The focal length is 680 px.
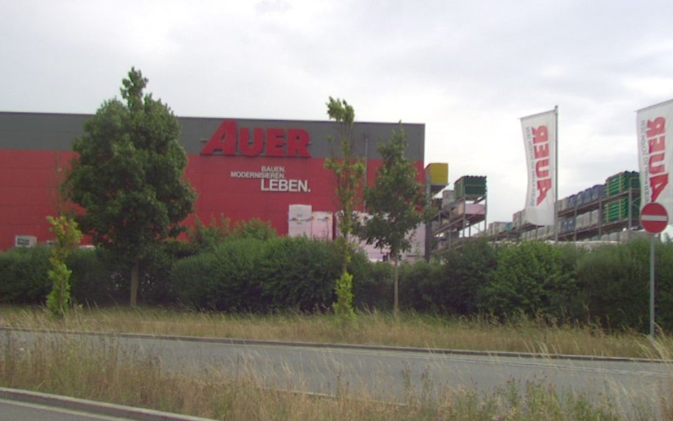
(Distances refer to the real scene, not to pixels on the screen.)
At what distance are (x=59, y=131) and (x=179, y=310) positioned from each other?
20.3m

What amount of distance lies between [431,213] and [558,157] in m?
5.14

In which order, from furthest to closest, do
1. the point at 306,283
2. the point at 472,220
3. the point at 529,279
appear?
the point at 472,220 → the point at 306,283 → the point at 529,279

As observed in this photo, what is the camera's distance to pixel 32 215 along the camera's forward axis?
4191 centimetres

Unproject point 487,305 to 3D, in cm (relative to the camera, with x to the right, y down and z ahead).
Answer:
(464, 285, 2106)

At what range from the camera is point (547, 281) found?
1967 centimetres

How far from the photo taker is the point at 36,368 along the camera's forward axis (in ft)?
30.9

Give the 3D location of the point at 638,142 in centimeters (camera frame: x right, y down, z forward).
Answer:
(1015, -219, 2376)

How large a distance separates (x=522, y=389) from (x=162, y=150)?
2263 cm

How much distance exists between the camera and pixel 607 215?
108 feet

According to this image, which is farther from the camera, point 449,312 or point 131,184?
point 131,184

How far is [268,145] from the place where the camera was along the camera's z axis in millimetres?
42938

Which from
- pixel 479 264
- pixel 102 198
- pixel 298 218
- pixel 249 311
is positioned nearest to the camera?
pixel 479 264

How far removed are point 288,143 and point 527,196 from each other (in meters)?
20.8

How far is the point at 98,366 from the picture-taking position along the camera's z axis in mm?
8930

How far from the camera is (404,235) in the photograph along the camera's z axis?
23.2 m

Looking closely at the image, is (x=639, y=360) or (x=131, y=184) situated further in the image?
(x=131, y=184)

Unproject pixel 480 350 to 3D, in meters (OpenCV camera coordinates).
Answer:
(2.73, 2.60, 12.98)

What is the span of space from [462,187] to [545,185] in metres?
9.07

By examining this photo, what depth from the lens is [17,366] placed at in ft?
30.0

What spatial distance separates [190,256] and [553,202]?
1542 cm

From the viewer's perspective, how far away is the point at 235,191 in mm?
42736

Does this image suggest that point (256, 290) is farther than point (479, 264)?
Yes
